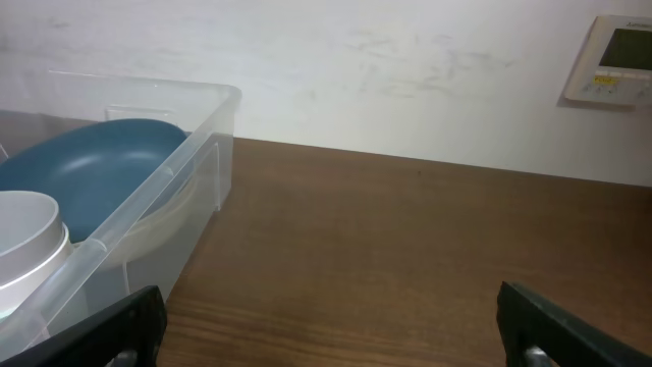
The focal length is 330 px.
Question: How big is the gap between the gripper tips and the white bowl at <31, 219>? Use mm. Format: JSON
Answer: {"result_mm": 199}

